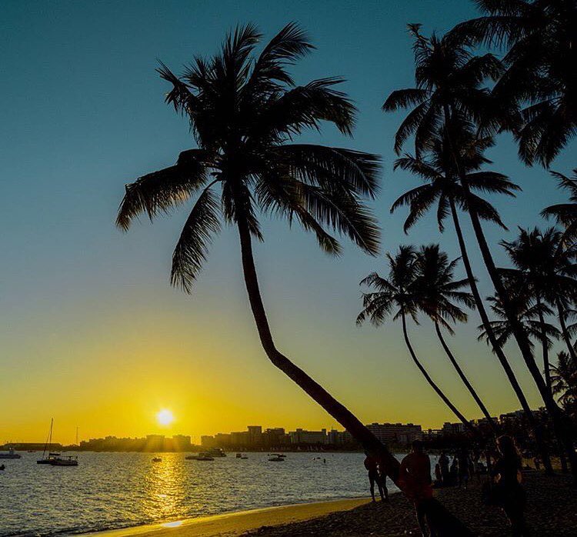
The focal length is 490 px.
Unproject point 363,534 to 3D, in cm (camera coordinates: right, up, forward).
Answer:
(178, -630, 1169)

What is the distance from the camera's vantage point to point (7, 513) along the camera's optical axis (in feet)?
102

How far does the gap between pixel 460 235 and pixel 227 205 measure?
12834mm

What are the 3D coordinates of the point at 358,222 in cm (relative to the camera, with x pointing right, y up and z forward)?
(164, 108, 1159)

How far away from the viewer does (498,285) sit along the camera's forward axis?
16.5m

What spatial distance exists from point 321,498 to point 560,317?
73.2 ft

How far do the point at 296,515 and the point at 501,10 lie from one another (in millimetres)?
21696

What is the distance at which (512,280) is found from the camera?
28328mm

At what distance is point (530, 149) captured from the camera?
16.4 m

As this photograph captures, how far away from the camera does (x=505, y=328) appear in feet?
113

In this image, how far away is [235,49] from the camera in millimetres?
12000

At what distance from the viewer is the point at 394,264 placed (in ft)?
106

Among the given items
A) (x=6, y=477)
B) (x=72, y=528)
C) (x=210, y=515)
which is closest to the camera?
(x=72, y=528)

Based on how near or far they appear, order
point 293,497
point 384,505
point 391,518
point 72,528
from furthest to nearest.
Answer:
point 293,497 > point 72,528 > point 384,505 > point 391,518

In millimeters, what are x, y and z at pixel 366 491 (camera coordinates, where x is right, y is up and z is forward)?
(6779, -19403, 42781)

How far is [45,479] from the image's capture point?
6719 cm

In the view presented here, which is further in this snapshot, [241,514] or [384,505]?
[241,514]

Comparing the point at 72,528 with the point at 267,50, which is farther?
the point at 72,528

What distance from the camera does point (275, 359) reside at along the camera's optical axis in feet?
32.6

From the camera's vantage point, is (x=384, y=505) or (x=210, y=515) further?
(x=210, y=515)

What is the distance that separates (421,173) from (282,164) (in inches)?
570

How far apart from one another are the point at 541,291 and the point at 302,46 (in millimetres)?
20008

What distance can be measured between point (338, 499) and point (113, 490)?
26.3m
